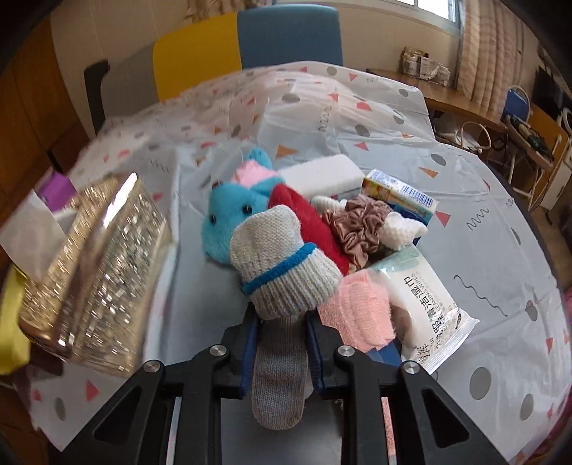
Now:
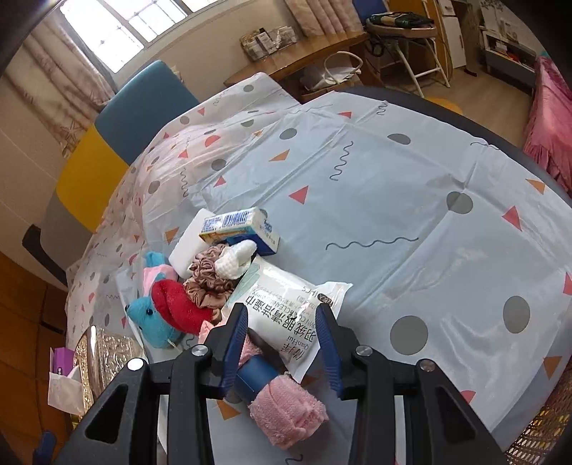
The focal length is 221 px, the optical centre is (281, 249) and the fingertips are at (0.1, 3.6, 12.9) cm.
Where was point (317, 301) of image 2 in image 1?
[456, 319]
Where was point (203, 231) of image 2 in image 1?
[373, 179]
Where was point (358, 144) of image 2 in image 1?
[491, 215]
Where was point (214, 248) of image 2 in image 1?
[383, 204]
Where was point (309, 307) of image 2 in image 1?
[451, 320]
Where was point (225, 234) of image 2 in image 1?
[399, 200]
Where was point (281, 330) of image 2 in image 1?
[429, 328]
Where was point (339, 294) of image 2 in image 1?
[466, 323]
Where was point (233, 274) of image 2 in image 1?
[400, 244]
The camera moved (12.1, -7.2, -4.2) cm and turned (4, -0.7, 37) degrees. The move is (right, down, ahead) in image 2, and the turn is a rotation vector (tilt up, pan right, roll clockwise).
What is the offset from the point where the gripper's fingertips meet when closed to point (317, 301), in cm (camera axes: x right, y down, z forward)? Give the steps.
Same point in image 1: (456, 319)
Lens distortion: too large to triangulate
Depth ≈ 16.5 cm
Right of the camera ≈ 2.8 cm
Down from the camera ≈ 4.0 cm
From the fingertips = (right, down, depth) - fingertips = (2.8, 4.0, 16.5) - (0.1, 3.6, 12.9) = (2.7, 0.4, 3.6) cm
If I closed now, would that point be between the fingertips? no
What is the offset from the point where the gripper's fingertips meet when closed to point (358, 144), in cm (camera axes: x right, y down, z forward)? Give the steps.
Same point in image 1: (491, 215)
Lens distortion: too large to triangulate
Depth ≈ 25.6 cm
Right of the camera ≈ 10.3 cm
Down from the camera ≈ -13.9 cm
From the fingertips = (right, down, depth) - fingertips = (10.3, -13.9, 25.6) - (0.1, 3.6, 12.9) = (10.2, -17.5, 12.7) cm
If I closed now, would that point be between the fingertips? no
